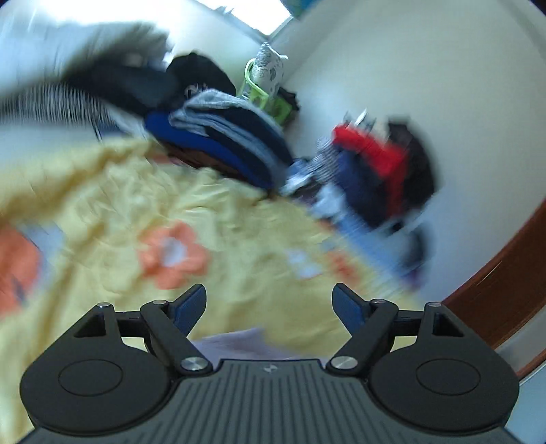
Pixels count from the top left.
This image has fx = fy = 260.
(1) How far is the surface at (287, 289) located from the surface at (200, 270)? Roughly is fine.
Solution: Around 13 centimeters.
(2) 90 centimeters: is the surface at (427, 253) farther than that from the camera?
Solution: yes
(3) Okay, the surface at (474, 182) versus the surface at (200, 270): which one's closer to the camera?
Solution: Closer: the surface at (200, 270)
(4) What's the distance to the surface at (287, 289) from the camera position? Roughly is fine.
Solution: I'd estimate 35 centimeters.
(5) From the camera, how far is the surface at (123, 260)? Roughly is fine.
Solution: About 22 centimeters.
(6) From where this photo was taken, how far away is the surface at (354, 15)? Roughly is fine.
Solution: Its depth is about 188 centimeters.
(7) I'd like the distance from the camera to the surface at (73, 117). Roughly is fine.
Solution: Its depth is about 32 centimeters.
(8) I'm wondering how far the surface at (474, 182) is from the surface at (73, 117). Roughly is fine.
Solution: The distance is about 246 centimeters.
